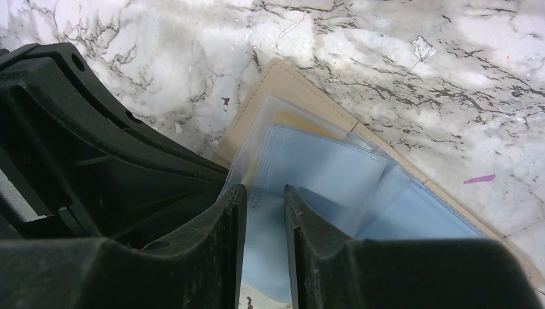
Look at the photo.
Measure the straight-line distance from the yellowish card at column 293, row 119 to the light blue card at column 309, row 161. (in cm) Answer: 2.6 cm
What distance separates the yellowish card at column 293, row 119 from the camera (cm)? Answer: 16.0 cm
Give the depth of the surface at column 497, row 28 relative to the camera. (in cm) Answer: 11.8 cm
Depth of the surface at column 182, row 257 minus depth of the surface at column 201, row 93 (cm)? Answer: -13.7 cm
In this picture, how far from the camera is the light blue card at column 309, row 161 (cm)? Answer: 15.3 cm
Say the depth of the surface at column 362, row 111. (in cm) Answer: 14.5 cm
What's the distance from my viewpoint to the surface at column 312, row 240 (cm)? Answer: 7.5 cm
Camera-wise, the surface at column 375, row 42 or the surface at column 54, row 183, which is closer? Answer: the surface at column 54, row 183
